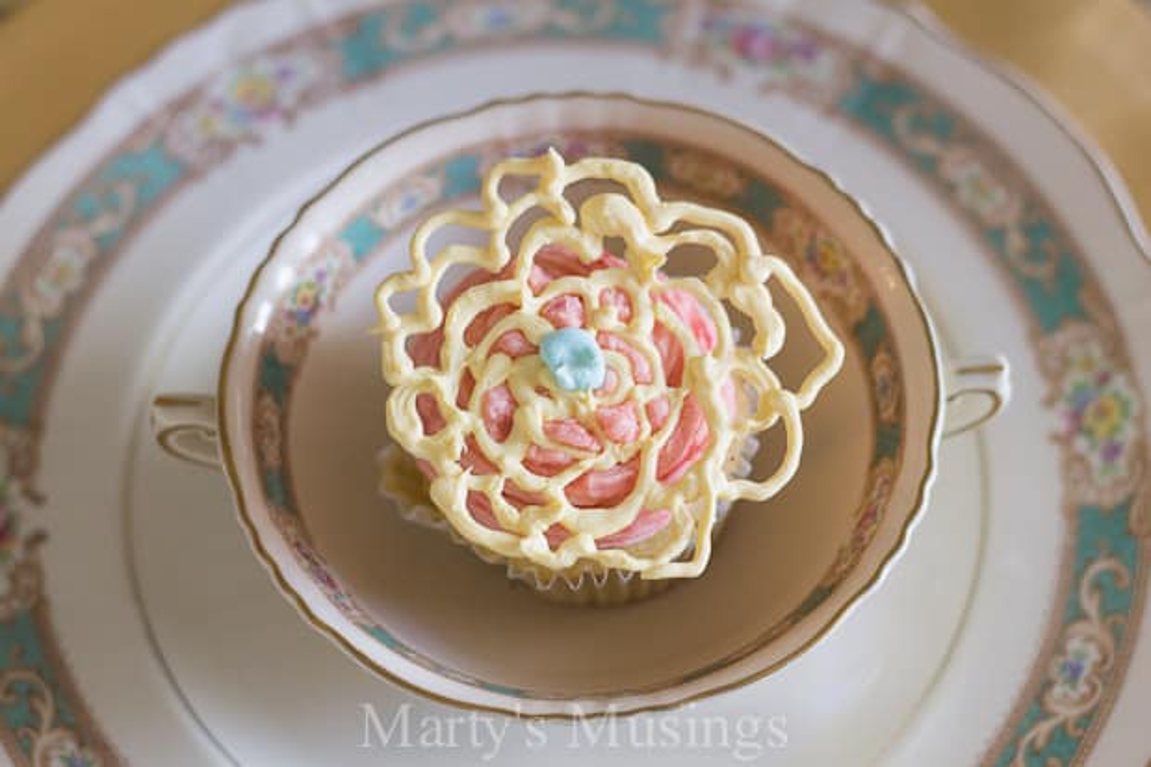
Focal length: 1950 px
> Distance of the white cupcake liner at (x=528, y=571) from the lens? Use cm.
about 32.2 cm
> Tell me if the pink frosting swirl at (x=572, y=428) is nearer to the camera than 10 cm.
no
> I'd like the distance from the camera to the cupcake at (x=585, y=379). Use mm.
about 285 mm
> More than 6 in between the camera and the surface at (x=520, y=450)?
yes
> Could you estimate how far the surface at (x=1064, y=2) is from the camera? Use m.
about 0.385 m
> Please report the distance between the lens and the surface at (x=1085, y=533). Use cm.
about 33.6 cm
